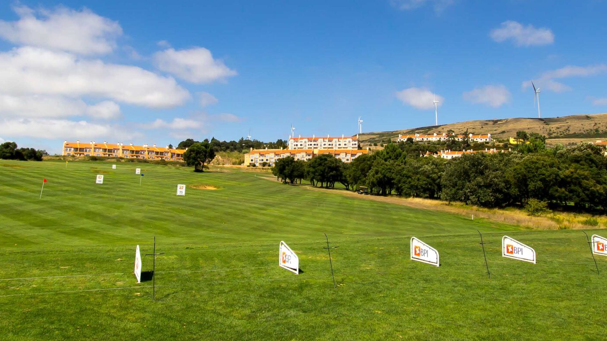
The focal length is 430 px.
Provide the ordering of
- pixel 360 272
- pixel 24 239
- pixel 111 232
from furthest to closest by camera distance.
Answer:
pixel 111 232, pixel 24 239, pixel 360 272

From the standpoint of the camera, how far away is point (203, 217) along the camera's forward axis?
1534 inches

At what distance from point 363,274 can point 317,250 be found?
14.8ft

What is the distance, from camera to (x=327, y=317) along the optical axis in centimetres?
1234

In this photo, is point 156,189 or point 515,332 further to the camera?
point 156,189

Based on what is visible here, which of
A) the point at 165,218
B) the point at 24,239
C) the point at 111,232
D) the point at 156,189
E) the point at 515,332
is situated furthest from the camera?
the point at 156,189

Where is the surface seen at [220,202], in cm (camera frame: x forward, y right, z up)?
(5114, -991, -390)

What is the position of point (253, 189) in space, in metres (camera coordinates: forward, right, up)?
(76.57, -8.94, -3.43)

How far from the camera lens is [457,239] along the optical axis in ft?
84.1

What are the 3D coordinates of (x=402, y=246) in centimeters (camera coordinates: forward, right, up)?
(2183, 498, -384)

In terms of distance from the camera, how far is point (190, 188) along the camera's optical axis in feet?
227

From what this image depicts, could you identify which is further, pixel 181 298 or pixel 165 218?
pixel 165 218

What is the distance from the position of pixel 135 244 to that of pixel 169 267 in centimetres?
916

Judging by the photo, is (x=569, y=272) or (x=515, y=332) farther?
(x=569, y=272)

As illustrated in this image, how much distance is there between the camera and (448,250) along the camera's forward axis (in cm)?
2149

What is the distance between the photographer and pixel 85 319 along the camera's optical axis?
1144 centimetres

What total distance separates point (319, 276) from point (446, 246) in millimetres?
9155

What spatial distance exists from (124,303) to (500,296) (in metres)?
12.0

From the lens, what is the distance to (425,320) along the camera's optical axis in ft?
40.2

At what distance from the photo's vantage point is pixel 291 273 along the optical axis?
54.6 feet

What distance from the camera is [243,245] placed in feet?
73.1

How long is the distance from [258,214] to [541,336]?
34295 mm

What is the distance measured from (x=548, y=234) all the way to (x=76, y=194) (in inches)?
1902
